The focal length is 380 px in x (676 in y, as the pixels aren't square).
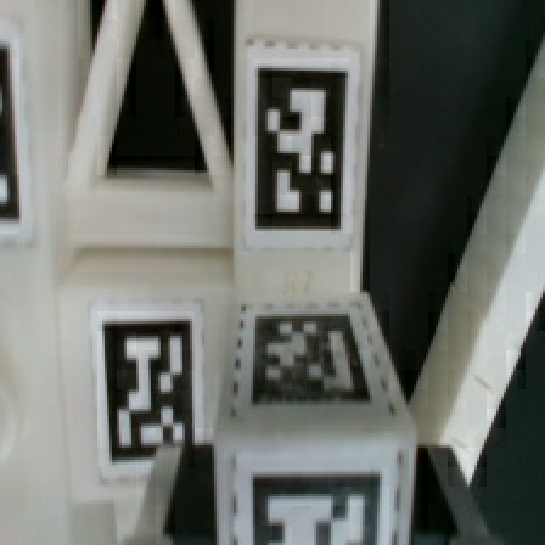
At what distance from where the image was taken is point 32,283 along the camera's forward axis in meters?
0.09

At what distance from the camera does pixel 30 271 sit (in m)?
0.09

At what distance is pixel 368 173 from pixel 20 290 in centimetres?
14.4

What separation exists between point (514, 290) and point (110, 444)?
0.536ft

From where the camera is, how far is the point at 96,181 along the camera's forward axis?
0.10 metres

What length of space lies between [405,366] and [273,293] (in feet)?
0.42

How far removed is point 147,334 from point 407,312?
143 mm

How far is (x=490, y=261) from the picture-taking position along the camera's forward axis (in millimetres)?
176

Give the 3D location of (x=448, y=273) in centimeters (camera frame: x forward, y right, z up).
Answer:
(19.7, 8.8, -0.2)

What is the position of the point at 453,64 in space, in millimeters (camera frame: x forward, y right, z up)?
(180, 83, 53)

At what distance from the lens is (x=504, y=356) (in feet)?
0.57

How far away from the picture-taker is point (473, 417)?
177mm

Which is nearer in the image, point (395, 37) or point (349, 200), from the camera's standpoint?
point (349, 200)

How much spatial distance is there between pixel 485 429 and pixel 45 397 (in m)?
0.18

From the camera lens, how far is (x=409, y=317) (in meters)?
0.20

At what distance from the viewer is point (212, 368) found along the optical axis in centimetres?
9.9

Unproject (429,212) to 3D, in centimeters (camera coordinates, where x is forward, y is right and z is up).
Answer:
(19.1, 7.6, 1.5)

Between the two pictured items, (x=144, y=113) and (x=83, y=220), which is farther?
(x=144, y=113)

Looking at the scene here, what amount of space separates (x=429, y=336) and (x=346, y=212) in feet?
0.41

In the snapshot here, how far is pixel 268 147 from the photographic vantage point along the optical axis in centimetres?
9.2

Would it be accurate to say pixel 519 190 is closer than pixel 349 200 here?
No
